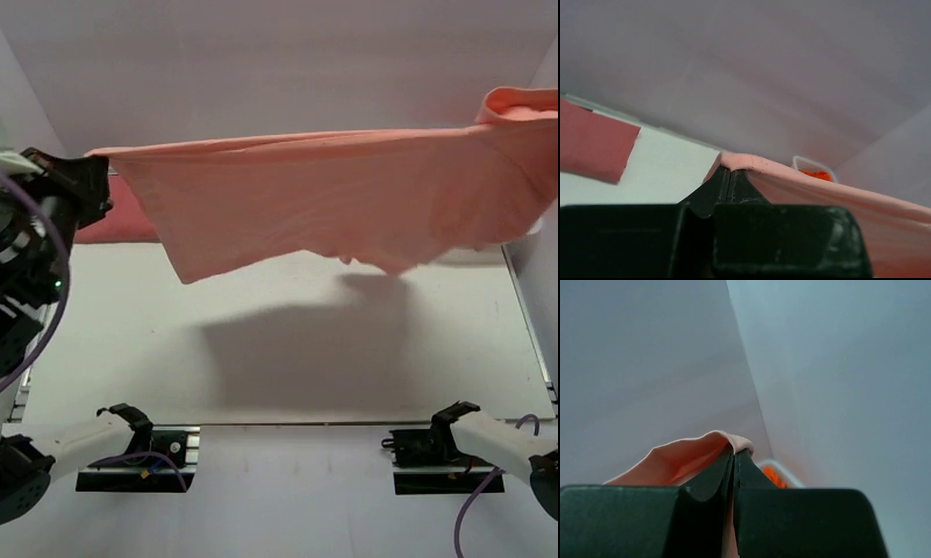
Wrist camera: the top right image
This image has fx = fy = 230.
Please report the distance between the lens and the spot at pixel (x=637, y=128).
1) 375 mm 2) 2834 mm 3) 736 mm 4) 1444 mm
3
Please report the distance between the lens and the spot at pixel (x=612, y=117).
1) 768 mm 2) 1608 mm
1
Please report the distance between the lens and the rose-red t-shirt at pixel (x=589, y=144).
1) 622 mm 2) 342 mm 3) 1129 mm 4) 2050 mm
1
Please report the distance between the lens and the basket at pixel (x=803, y=160).
1) 1024 mm 2) 1569 mm 3) 2406 mm
1
